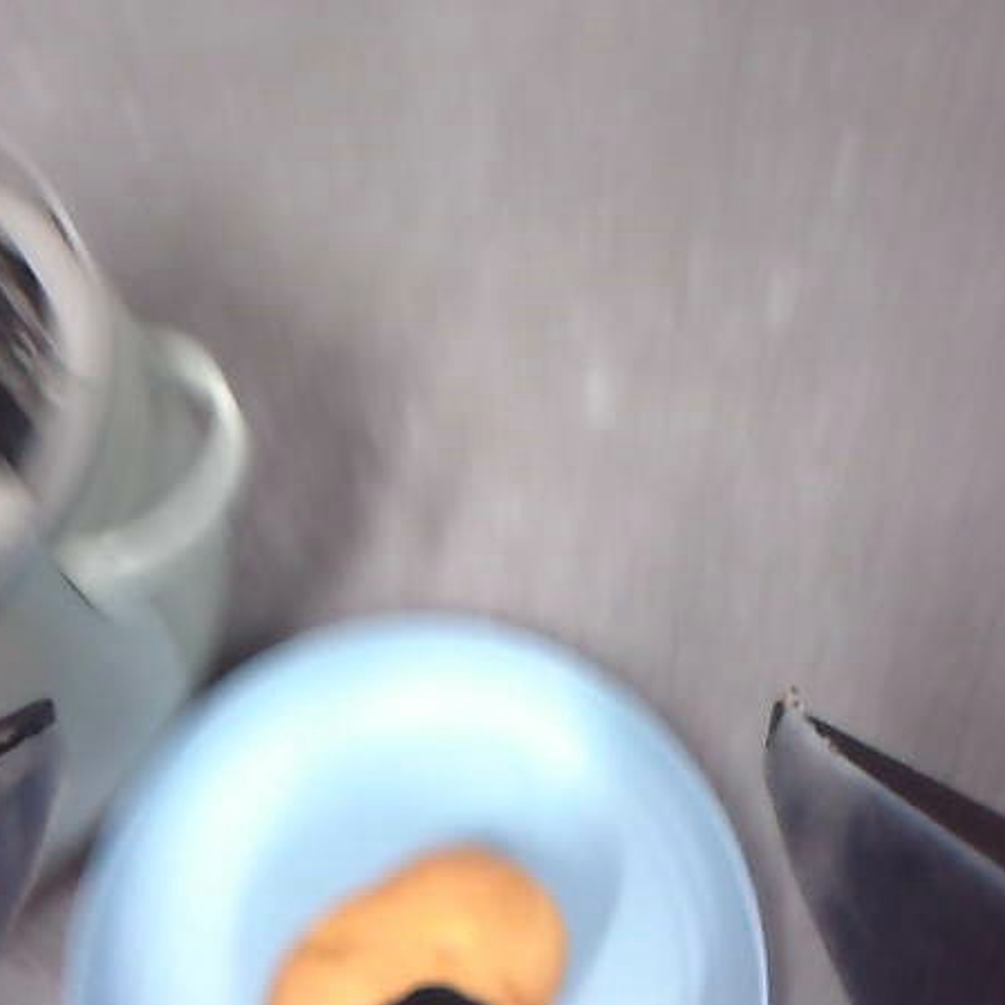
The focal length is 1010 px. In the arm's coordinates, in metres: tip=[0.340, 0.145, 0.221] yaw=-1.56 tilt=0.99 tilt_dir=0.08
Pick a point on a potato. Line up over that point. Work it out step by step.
Potato: at (435, 943)
Where the gripper would land: (465, 972)
Gap right in the image ≈ -0.008 m
Gap up in the image ≈ 0.007 m
Image right, in the arm's axes = (cos(yaw), sin(yaw)) = (cos(-1.56), sin(-1.56)) = (0.011, -1.000)
Image up, in the arm's axes = (-sin(yaw), cos(yaw)) = (1.000, 0.011)
Move = gap right × image right + gap up × image up = -0.008 × (0.011, -1.000) + 0.007 × (1.000, 0.011) = (0.007, 0.008) m
Target = tip + move = (0.340, 0.145) + (0.007, 0.008) = (0.347, 0.153) m
Length of the move = √(0.007² + 0.008²) = 0.011 m
Already lined up (within 0.02 m)? 0.011 < 0.02, so yes
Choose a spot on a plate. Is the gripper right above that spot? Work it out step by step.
Plate: at (424, 741)
Where the gripper would land: (465, 972)
Gap right in the image ≈ -0.014 m
Gap up in the image ≈ 0.082 m
Image right, in the arm's axes = (cos(yaw), sin(yaw)) = (cos(-1.56), sin(-1.56)) = (0.011, -1.000)
Image up, in the arm's axes = (-sin(yaw), cos(yaw)) = (1.000, 0.011)
Move = gap right × image right + gap up × image up = -0.014 × (0.011, -1.000) + 0.082 × (1.000, 0.011) = (0.082, 0.015) m
Target = tip + move = (0.340, 0.145) + (0.082, 0.015) = (0.422, 0.160) m
Length of the move = √(0.082² + 0.015²) = 0.083 m
Lined up (within 0.02 m)? 0.083 ≥ 0.02, so no
